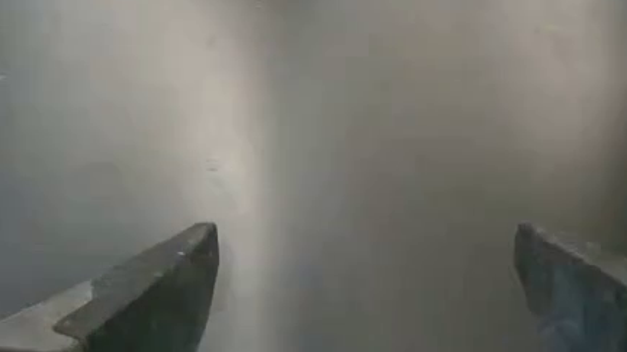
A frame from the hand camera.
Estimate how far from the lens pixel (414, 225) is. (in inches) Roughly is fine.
about 7 in
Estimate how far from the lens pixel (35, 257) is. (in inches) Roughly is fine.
about 6 in
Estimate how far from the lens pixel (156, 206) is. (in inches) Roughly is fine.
about 6 in
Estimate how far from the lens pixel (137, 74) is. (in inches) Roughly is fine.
about 7 in
